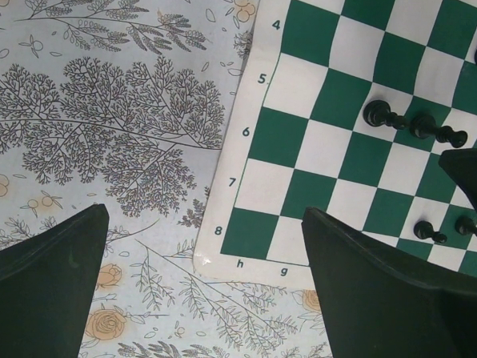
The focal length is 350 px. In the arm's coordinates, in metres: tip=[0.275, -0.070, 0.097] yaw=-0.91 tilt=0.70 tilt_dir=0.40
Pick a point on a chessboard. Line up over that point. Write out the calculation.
Chessboard: pixel (368, 37)
Going straight down, the gripper lands at: (180, 170)
Error right in the picture ≈ 0.135 m
Error up in the picture ≈ 0.092 m
Picture right, in the arm's axes = (cos(yaw), sin(yaw)) = (cos(-0.91), sin(-0.91)) = (0.614, -0.790)
Picture up, in the arm's axes = (-sin(yaw), cos(yaw)) = (0.790, 0.614)
Move = error right × picture right + error up × picture up = 0.135 × (0.614, -0.790) + 0.092 × (0.790, 0.614) = (0.156, -0.050) m
New position = tip + move = (0.275, -0.070) + (0.156, -0.050) = (0.431, -0.120) m
Length of the move = √(0.156² + (-0.050)²) = 0.164 m
Lined up to begin with (within 0.02 m)? 0.164 ≥ 0.02, so no
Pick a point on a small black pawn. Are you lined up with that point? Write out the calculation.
Small black pawn: pixel (422, 229)
Going straight down, the gripper lands at: (180, 170)
Error right in the picture ≈ 0.199 m
Error up in the picture ≈ -0.056 m
Picture right, in the arm's axes = (cos(yaw), sin(yaw)) = (cos(-0.91), sin(-0.91)) = (0.614, -0.790)
Picture up, in the arm's axes = (-sin(yaw), cos(yaw)) = (0.790, 0.614)
Move = error right × picture right + error up × picture up = 0.199 × (0.614, -0.790) + (-0.056) × (0.790, 0.614) = (0.078, -0.192) m
New position = tip + move = (0.275, -0.070) + (0.078, -0.192) = (0.353, -0.262) m
Length of the move = √(0.078² + (-0.192)²) = 0.207 m
Lined up (within 0.02 m)? 0.207 ≥ 0.02, so no
